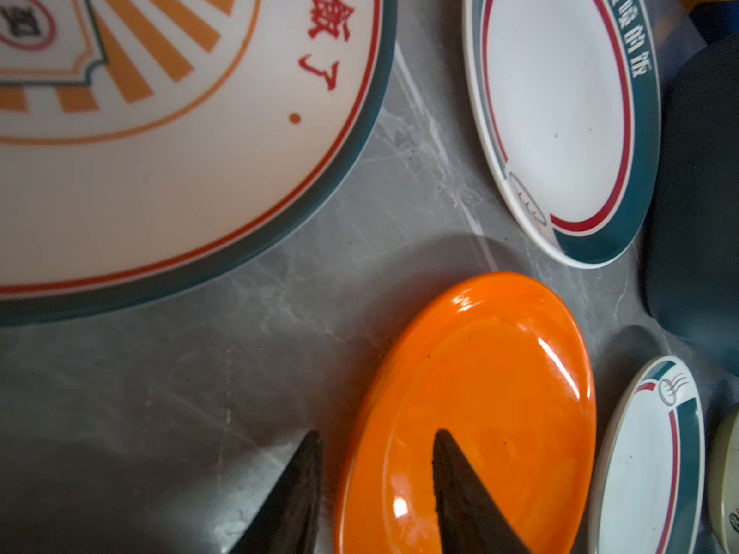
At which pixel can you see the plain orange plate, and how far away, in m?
(483, 382), 0.141 m

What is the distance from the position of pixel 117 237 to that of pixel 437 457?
0.099m

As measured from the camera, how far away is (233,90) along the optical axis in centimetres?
8.8

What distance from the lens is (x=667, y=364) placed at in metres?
0.222

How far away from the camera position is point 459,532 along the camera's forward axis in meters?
0.072

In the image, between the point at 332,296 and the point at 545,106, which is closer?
the point at 332,296

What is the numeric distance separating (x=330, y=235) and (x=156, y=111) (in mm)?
57

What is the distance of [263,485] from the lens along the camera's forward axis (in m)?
0.102

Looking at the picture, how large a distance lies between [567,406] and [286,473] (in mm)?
153

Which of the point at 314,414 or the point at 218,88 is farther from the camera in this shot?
the point at 314,414

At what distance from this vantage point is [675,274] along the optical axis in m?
0.210

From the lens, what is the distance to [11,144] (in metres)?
0.069

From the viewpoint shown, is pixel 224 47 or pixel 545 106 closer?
pixel 224 47

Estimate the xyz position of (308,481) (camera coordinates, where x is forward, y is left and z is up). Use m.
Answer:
(0.072, 0.014, -0.044)

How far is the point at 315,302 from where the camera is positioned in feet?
0.356

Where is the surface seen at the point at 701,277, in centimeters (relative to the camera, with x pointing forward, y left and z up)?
(19.8, -21.9, 0.0)

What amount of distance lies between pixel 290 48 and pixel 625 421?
0.285 m

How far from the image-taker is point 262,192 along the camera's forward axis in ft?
0.286
